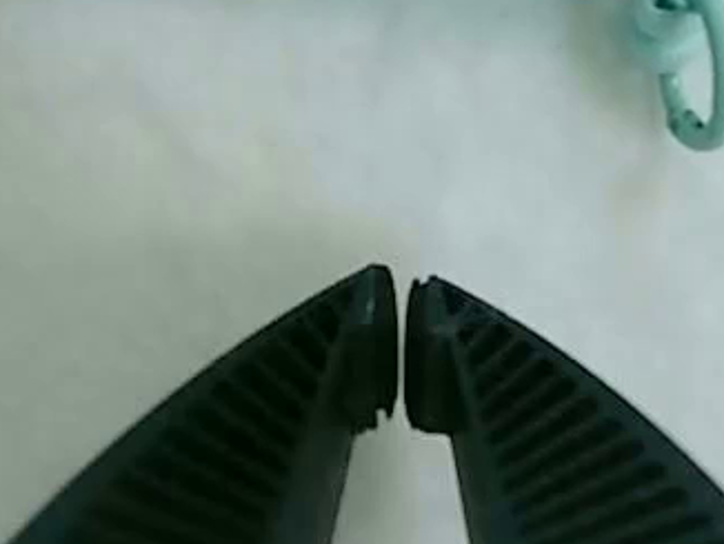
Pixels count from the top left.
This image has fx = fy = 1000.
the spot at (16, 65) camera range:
154 millimeters.
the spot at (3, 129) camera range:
154 millimeters.
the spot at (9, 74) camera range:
154 millimeters.
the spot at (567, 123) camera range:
147 millimeters.
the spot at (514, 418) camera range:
106 millimeters.
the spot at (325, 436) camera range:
113 millimeters.
